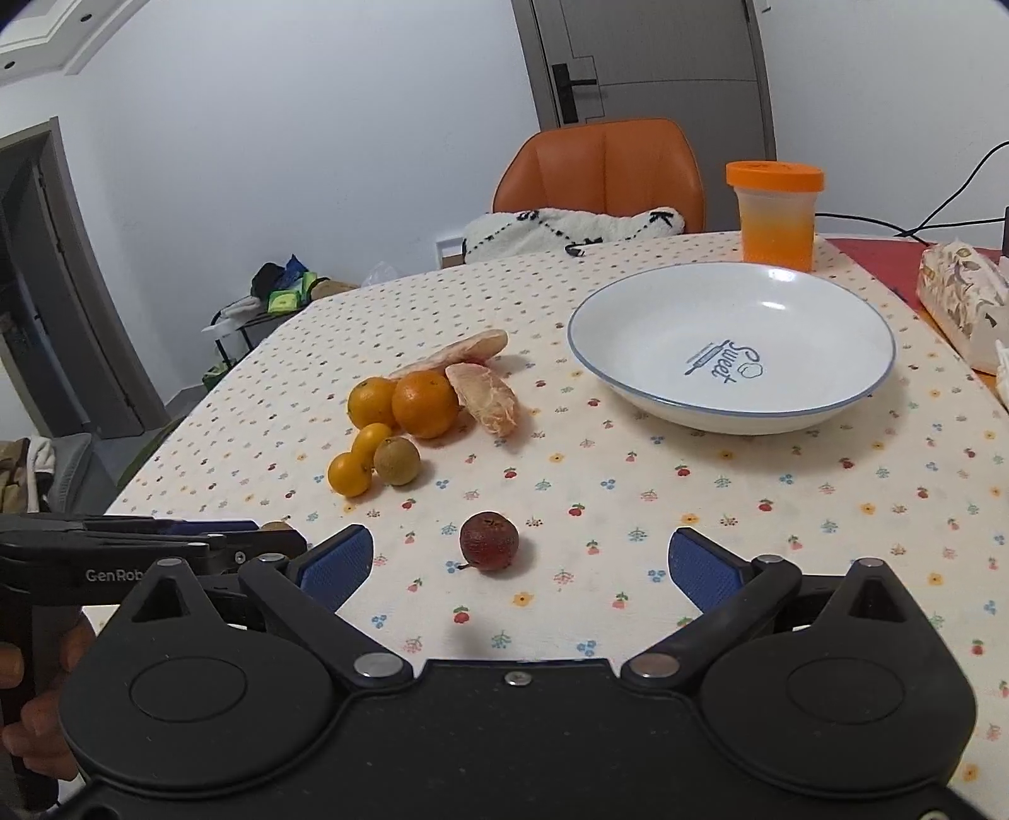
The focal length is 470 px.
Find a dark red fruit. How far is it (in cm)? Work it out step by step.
Location: (489, 540)
Endpoints: (489, 511), (489, 573)
Apparent size = 573 - 511 = 62 px
Physical size: about 2.6 cm
Depth = focal length * physical size / apparent size = 470 * 2.6 / 62 = 19.7 cm
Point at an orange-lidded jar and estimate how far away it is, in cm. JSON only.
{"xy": [774, 212], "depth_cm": 35.8}
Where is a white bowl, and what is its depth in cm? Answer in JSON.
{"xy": [778, 363], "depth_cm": 26.5}
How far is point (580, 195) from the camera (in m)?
0.94
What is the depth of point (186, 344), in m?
2.13
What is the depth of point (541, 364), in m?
0.33
